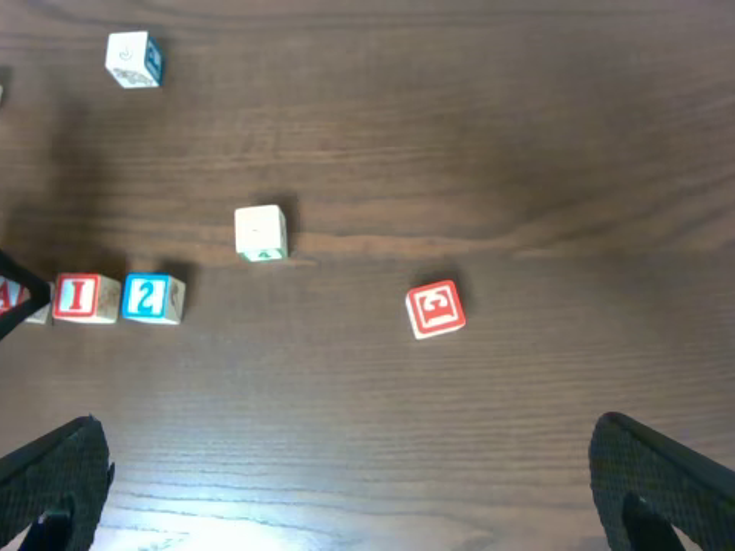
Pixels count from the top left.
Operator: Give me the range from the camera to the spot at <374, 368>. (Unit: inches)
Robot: 13.3
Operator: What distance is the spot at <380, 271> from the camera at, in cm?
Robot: 35.2
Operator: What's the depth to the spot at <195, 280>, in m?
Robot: 0.353
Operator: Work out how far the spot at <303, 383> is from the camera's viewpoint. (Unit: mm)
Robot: 336
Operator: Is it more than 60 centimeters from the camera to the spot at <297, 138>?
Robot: no
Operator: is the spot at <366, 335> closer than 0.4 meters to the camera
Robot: yes
